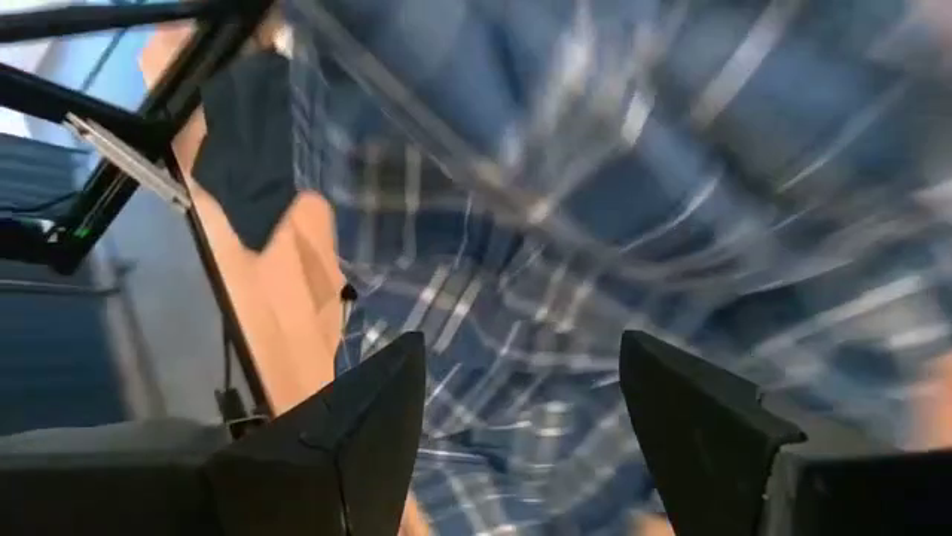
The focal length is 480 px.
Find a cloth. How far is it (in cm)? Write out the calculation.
Position in the image: (243, 170)
Endpoints: (237, 61), (248, 247)
Span in the image = √((248 - 237)² + (247 - 61)²) = 186 px
Actual span ≈ 20.8 cm
Distance from the camera = focal length × actual span / span in the image = 480 × 20.8 / 186 = 53.7 cm
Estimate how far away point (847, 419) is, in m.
0.235
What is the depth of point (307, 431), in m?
0.062
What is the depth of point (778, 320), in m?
0.230
